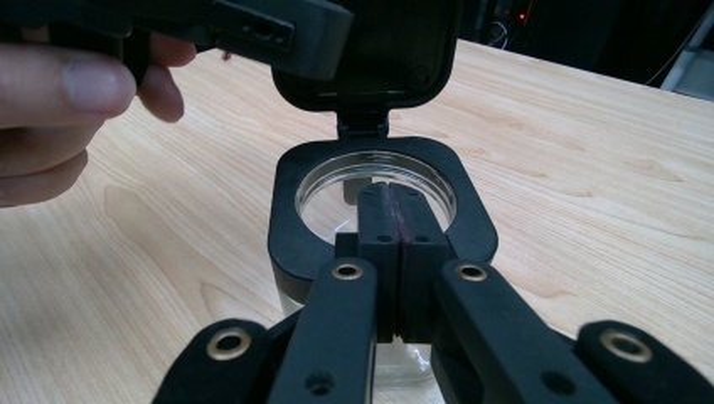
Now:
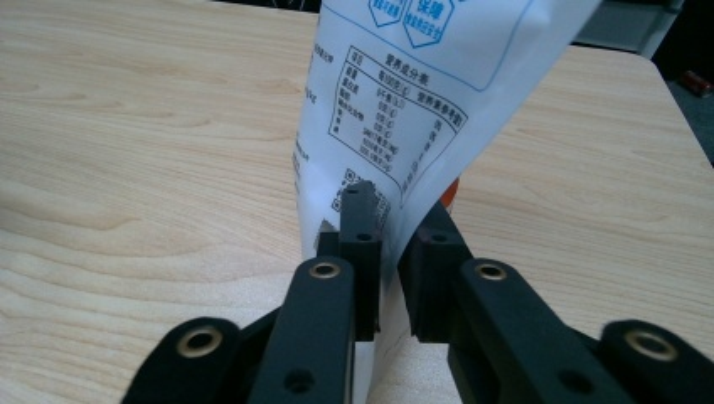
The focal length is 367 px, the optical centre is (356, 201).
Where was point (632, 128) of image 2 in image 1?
out of view
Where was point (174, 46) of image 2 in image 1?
[505, 97]
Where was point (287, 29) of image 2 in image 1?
[619, 100]
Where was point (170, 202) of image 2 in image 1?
[598, 284]
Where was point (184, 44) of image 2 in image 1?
[515, 97]
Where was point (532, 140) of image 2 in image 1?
out of view
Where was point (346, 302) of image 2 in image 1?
on the gripper
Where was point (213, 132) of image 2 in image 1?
[601, 208]
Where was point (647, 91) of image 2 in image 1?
out of view
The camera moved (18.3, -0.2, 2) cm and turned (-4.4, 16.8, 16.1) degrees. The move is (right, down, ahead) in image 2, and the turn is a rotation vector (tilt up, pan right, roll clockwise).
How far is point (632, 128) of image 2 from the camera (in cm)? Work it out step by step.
In image 1: out of view, so can't triangulate
Depth by eye ≈ 26.3 cm
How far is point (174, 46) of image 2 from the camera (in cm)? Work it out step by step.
In image 1: (505, 97)
Lens distortion: small
Corrected for the turn = (505, 97) rotated by (4.4, -16.8, -16.1) degrees = (357, 52)
Shift in x = 357 − 174 = 183 px
Pixels from centre = 357 − 356 = 1 px
Depth = (focal length × move right − pixels from centre × move ahead) ÷ shift = (367 × 18.3 − 1 × 2) ÷ 183 = (6716.1 − 2) ÷ 183 = 6714.1 ÷ 183 = 36.7 cm
